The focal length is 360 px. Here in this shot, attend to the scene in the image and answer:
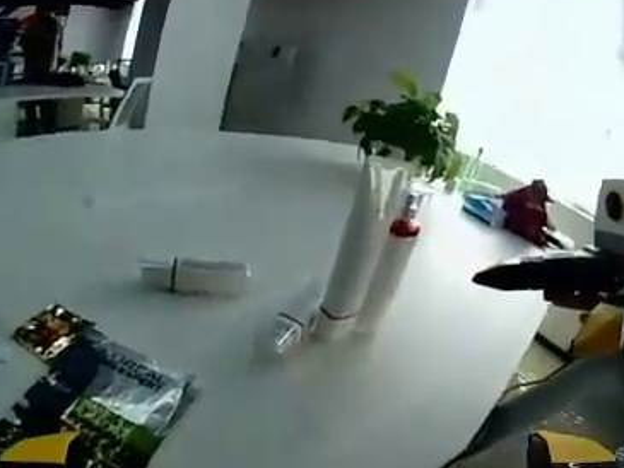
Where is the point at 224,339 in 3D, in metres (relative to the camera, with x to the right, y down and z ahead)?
(-0.082, 0.097, 0.320)

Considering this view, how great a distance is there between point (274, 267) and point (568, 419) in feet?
1.266

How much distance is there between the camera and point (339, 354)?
34.2 centimetres

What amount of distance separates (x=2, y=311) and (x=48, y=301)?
54 mm

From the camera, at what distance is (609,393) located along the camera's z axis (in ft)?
0.701

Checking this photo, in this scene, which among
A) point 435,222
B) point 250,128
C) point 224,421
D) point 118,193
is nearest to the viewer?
point 224,421

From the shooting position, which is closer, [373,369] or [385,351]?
[373,369]

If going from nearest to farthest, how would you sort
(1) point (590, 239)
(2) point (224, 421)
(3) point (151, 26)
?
(2) point (224, 421) < (1) point (590, 239) < (3) point (151, 26)

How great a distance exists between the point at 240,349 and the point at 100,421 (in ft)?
0.477

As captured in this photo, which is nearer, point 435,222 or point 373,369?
point 373,369

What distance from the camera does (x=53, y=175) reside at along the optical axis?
1.904 feet

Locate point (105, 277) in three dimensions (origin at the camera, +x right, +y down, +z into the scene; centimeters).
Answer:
(-22.8, 4.3, 35.1)

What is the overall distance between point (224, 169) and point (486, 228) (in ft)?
2.583

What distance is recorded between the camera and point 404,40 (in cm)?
254.0

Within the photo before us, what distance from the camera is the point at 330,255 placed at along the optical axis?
0.545 m

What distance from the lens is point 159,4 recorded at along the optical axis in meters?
2.313

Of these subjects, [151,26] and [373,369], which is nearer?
[373,369]

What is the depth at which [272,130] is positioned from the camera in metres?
3.494

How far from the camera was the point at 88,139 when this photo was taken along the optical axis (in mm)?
865

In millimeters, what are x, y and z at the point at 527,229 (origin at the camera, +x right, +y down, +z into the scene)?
(746, -34, 1101)

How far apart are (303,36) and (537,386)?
3504mm

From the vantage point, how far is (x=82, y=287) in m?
0.323

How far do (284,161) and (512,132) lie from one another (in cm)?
192.1
